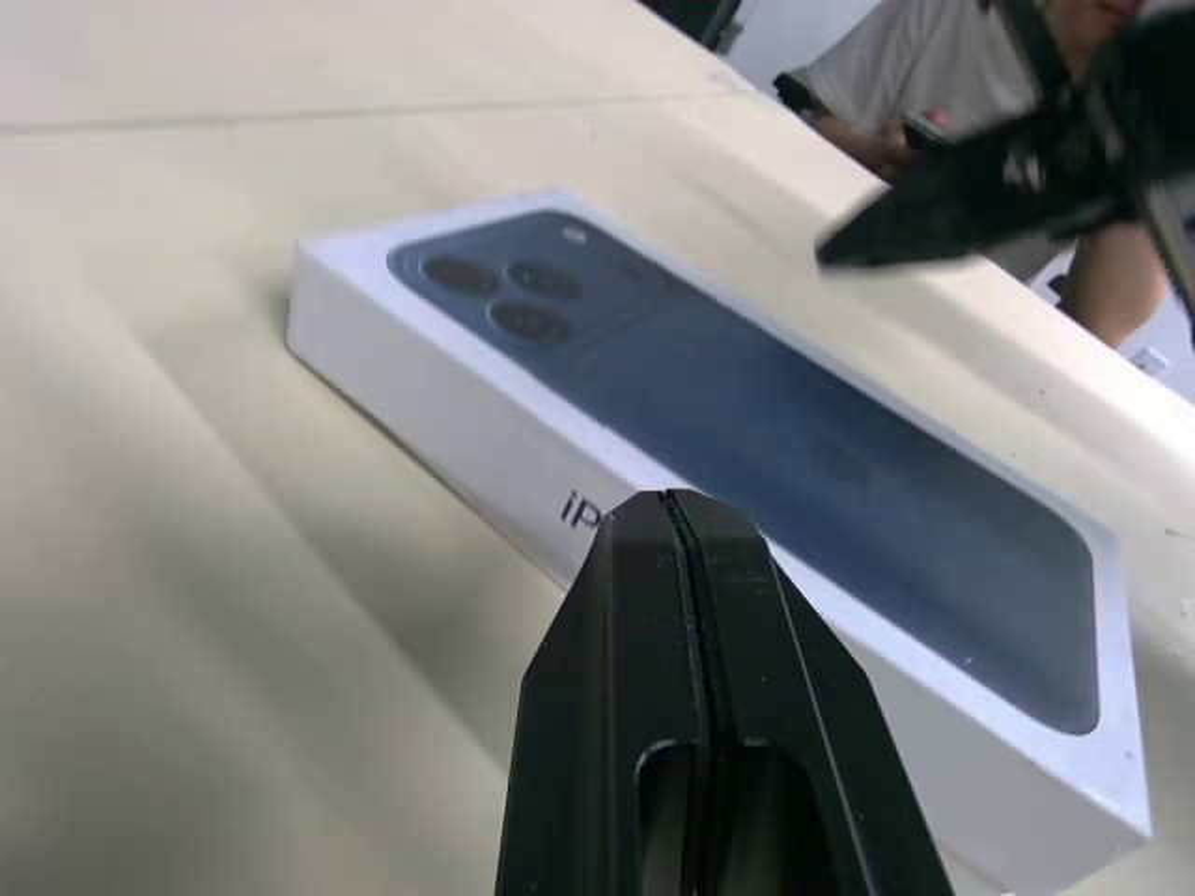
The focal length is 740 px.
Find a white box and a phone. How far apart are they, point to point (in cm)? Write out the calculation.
White box: at (1027, 773), depth ≈ 11.3 cm
Phone: at (607, 353), depth ≈ 15.7 cm
Difference across the image ≈ 9.6 cm
Depth difference = 15.7 - 11.3 = 4.4 cm
Straight-line distance = √(difference across the image² + depth difference²) = √(9.6² + 4.4²) = 10.6 cm
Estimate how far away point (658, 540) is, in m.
0.08
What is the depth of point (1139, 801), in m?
0.12
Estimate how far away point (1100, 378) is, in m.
0.45
